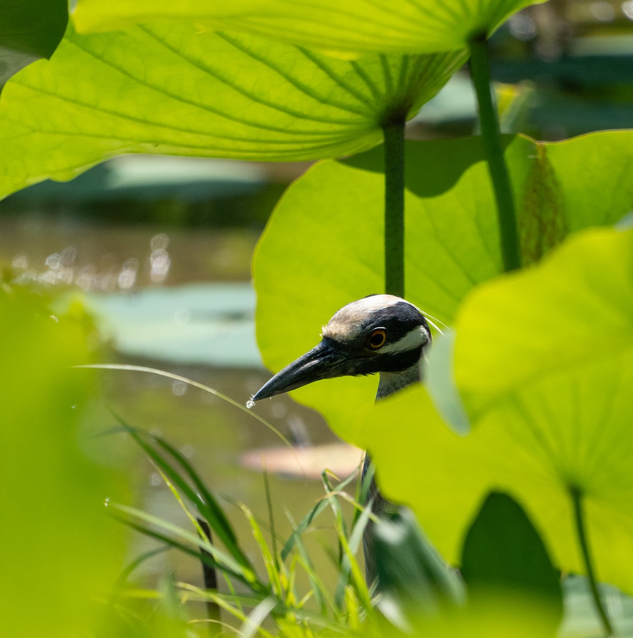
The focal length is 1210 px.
<question>Any idea how far the green plant stalk at pixel (495, 154) is from point (461, 284)?</question>
<answer>~197 mm</answer>
<question>Any idea how far point (256, 134) is from point (91, 463)?</question>
<answer>~478 mm</answer>
<question>what is distance of the green plant stalk at pixel (495, 154) to the camera</question>
<answer>~815 mm</answer>
<question>For this image, determine the depth of point (91, 463).</question>
<answer>~495 mm</answer>
<question>What distance is point (381, 93) from the camera at?</question>
<answer>~893 mm</answer>
<question>What is the depth value of point (256, 134)?</question>
<answer>~926 mm</answer>
